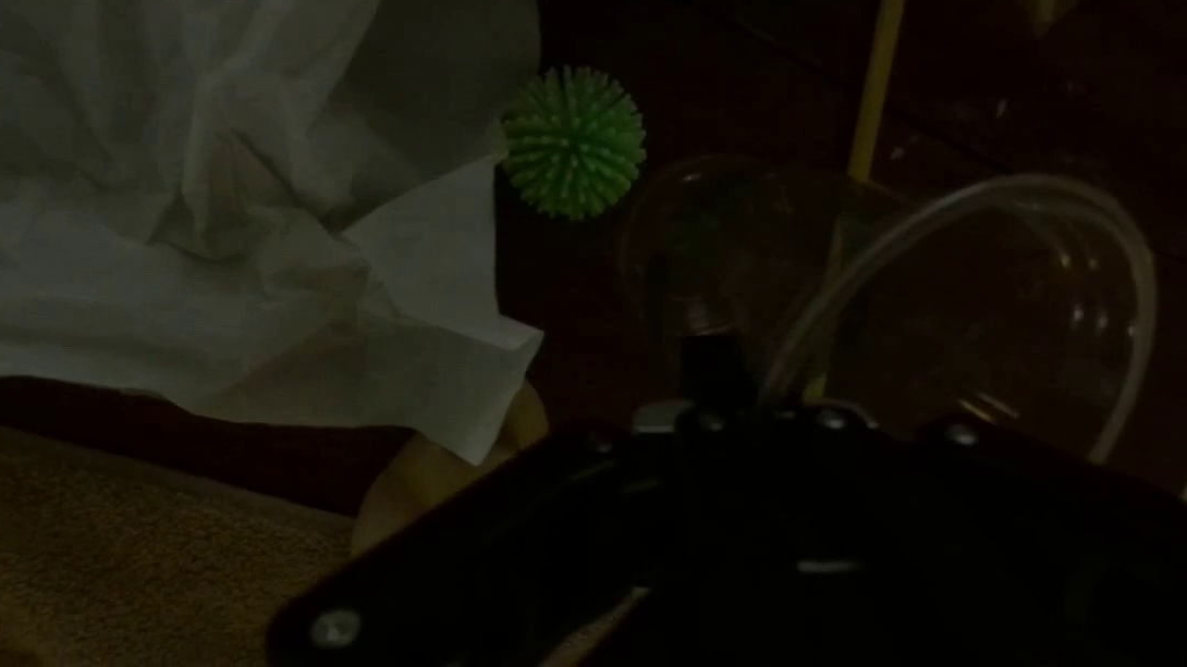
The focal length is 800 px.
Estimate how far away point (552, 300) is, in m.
0.24
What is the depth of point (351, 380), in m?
0.23
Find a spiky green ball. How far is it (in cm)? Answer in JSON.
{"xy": [574, 143], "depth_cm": 19.9}
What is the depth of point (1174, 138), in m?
0.28
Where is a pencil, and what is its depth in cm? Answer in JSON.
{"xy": [880, 58], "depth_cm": 24.1}
